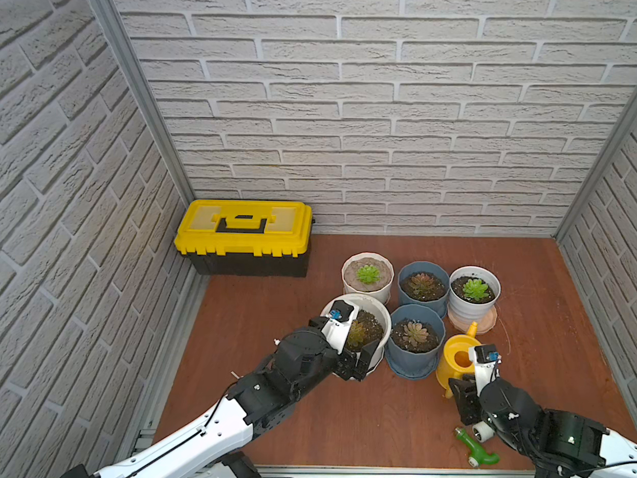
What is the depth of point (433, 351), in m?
0.83
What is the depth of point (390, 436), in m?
0.84
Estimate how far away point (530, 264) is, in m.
1.17
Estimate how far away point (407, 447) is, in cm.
82.4
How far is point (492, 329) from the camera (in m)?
1.01
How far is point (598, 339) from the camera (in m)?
1.06
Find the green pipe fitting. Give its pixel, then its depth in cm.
(478, 456), 79.4 cm
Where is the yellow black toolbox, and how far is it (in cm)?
(271, 239), 102.2 cm
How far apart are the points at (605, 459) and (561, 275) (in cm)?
72.3
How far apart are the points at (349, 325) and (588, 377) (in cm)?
67.1
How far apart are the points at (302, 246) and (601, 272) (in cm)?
85.2
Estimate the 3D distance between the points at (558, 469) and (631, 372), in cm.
56.8
